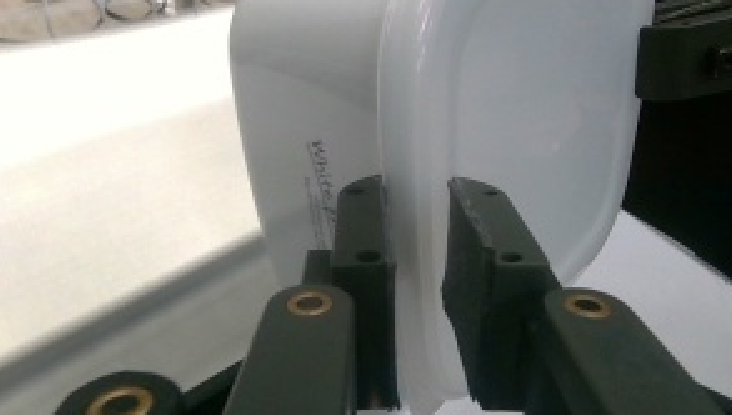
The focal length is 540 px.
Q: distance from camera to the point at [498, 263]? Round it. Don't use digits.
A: Eight centimetres.
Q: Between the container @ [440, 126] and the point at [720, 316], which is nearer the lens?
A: The container @ [440, 126].
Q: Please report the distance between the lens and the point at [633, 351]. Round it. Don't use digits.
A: Seven centimetres.
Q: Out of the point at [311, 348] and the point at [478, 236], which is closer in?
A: The point at [311, 348].
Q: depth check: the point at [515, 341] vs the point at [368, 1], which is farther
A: The point at [368, 1].
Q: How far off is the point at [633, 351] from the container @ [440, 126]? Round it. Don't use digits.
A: Seven centimetres.
